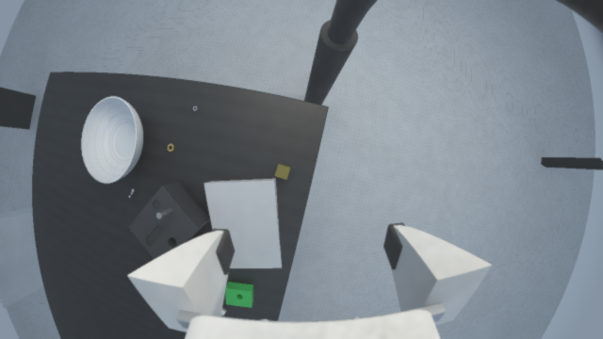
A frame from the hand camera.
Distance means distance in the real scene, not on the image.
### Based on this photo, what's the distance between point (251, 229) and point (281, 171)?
Roughly 13.7 centimetres.

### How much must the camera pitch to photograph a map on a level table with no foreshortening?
Roughly 3°.

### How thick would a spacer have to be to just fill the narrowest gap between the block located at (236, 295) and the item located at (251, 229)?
Roughly 3.8 centimetres.

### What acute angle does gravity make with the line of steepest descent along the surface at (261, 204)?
Roughly 77°.

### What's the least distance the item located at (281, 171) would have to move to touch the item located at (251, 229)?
Roughly 0.6 centimetres.

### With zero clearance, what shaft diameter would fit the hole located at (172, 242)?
Roughly 2.2 centimetres.

